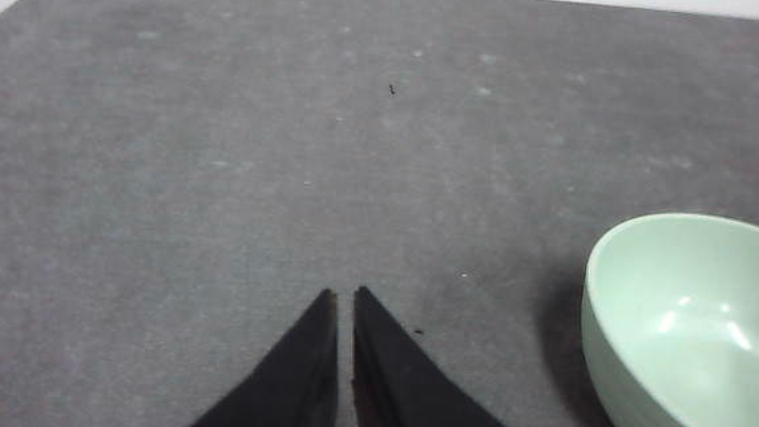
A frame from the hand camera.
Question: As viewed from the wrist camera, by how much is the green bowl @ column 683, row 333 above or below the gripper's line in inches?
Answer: Down by 4 in.

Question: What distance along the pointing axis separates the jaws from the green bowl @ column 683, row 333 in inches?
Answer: Approx. 5 in.

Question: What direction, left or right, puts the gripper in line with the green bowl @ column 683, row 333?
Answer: Right.

